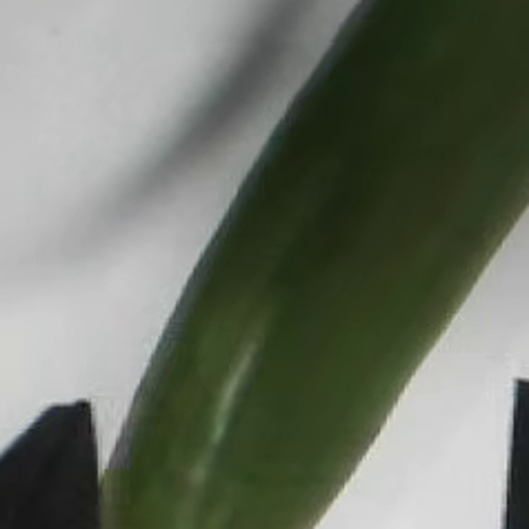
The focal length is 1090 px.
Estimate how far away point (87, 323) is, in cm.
22.3
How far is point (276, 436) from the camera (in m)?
0.181
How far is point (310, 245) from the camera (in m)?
0.174
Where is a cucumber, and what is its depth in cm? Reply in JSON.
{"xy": [478, 52], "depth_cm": 16.8}
